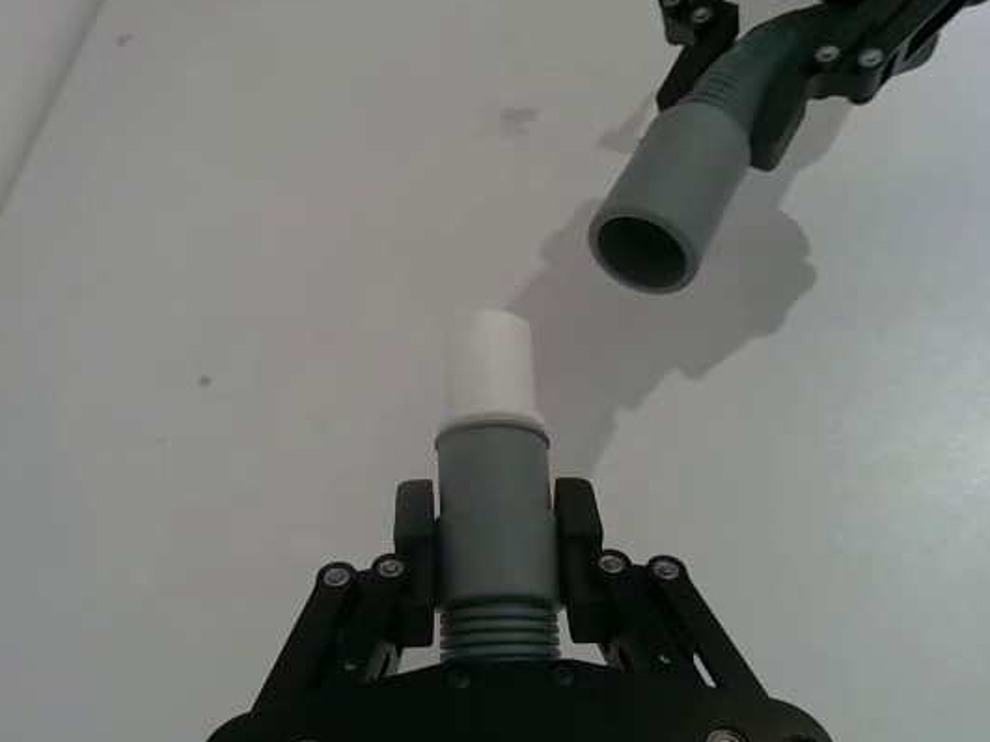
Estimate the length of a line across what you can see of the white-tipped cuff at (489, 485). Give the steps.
Physical span ≈ 2.2 cm
Endpoints: (438, 487), (550, 483)
Span in the image = sqrt((550 - 438)^2 + (487 - 483)^2) = 112 px
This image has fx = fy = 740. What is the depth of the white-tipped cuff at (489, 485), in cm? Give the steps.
Depth = focal length * physical span / span in the image = 740 * 2.2 / 112 = 14.5 cm
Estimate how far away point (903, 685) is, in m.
0.196
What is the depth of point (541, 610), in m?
0.134
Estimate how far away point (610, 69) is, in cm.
34.7
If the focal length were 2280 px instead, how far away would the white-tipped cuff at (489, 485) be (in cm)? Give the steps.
Depth = focal length * physical span / span in the image = 2280 * 2.2 / 112 = 44.8 cm
